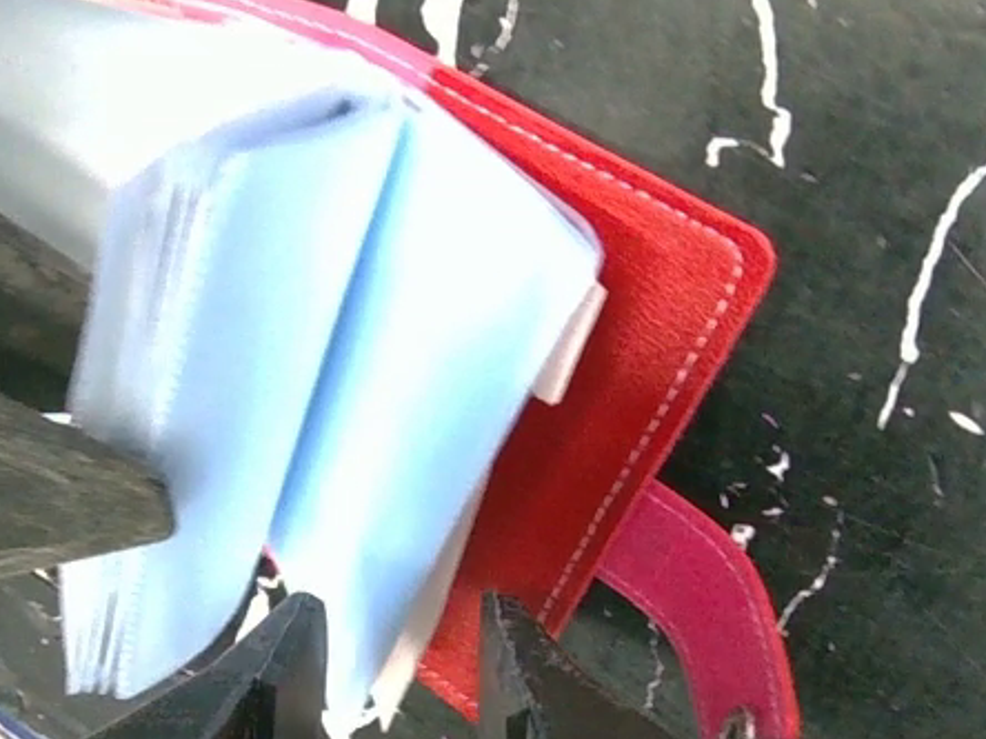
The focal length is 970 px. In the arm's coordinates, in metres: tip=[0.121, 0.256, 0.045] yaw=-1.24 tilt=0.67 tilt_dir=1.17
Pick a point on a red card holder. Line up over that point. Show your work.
Red card holder: pixel (585, 522)
Where the gripper would land: (419, 593)
Offset right in the image ~ 0.020 m
Offset up in the image ~ 0.009 m
Image right, in the arm's axes = (cos(yaw), sin(yaw)) = (cos(-1.24), sin(-1.24)) = (0.325, -0.946)
Image up, in the arm's axes = (-sin(yaw), cos(yaw)) = (0.946, 0.325)
Move = offset right * image right + offset up * image up = 0.020 * (0.325, -0.946) + 0.009 * (0.946, 0.325) = (0.015, -0.016) m
Target = tip + move = (0.121, 0.256) + (0.015, -0.016) = (0.136, 0.240) m
Distance to move = sqrt(0.015**2 + (-0.016)**2) = 0.022 m
Lined up to begin with (within 0.02 m)? 0.022 >= 0.02, so no
